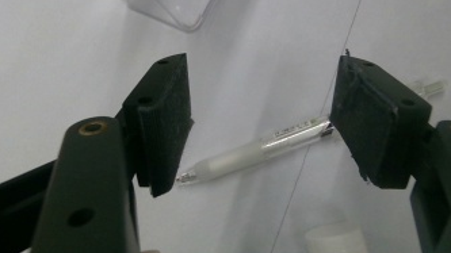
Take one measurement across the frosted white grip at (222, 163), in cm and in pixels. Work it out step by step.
Physical size ≈ 3.9 cm
Endpoints: (196, 172), (262, 150)
Size in pixels = √((262 − 196)² + (172 − 150)²) = 70 px
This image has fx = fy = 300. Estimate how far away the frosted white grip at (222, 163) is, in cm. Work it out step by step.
Distance from the camera = focal length × physical size ÷ size in pixels = 300 × 3.9 ÷ 70 = 16.7 cm
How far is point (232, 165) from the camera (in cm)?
16.2
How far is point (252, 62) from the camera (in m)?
0.172
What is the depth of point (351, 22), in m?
0.164
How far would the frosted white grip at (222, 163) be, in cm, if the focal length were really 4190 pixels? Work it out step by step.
Distance from the camera = focal length × physical size ÷ size in pixels = 4190 × 3.9 ÷ 70 = 233.4 cm
